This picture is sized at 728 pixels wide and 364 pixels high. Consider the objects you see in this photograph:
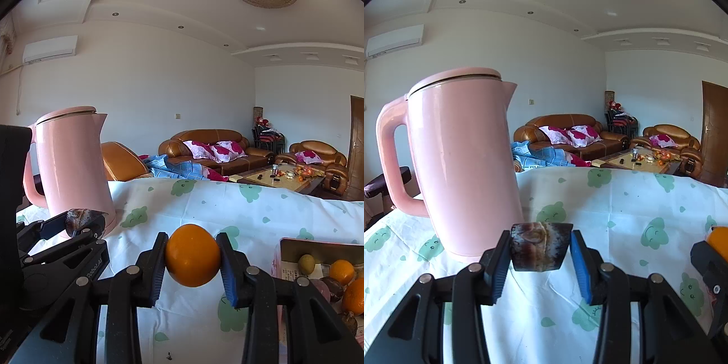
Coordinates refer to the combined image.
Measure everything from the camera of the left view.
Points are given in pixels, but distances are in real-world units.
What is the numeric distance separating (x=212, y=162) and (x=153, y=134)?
108.6 centimetres

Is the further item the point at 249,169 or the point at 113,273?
the point at 249,169

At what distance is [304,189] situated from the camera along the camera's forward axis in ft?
4.363

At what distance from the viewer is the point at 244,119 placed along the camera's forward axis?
390.1cm

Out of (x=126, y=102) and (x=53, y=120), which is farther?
(x=126, y=102)

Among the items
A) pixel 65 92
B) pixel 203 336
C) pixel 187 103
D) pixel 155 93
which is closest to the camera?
pixel 203 336

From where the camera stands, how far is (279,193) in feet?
0.946

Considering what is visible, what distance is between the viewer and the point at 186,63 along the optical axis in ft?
8.670

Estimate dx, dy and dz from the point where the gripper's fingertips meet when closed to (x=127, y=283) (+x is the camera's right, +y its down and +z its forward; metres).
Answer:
(-0.033, 0.000, -0.062)

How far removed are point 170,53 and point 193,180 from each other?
10.070 feet

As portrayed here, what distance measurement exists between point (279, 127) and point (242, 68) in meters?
1.826

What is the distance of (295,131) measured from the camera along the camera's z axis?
11.145 ft

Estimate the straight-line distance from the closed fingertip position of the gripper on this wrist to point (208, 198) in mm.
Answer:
202

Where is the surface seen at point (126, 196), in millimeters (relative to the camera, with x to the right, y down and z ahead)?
(-124, 33, 374)

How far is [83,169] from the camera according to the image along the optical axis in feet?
0.819

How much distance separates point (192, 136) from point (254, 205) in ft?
8.644

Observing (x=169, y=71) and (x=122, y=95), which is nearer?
(x=122, y=95)

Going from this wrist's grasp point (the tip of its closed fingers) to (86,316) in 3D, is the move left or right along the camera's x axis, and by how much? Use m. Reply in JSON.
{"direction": "left", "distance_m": 0.047}

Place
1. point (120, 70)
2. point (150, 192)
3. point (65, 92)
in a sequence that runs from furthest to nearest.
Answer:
point (120, 70)
point (65, 92)
point (150, 192)

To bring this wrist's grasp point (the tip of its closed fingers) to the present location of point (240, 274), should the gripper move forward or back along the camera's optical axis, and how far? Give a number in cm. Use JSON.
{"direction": "back", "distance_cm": 5.5}

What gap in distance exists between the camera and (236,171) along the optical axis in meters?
2.441

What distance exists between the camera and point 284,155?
9.758 ft

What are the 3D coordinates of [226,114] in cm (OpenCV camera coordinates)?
(96.6, -151.3, 350.9)

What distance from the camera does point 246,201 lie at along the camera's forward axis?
299mm

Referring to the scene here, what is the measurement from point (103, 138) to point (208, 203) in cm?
230.6

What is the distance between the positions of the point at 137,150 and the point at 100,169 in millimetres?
2384

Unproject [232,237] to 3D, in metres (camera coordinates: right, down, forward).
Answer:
(0.082, 0.089, 0.263)
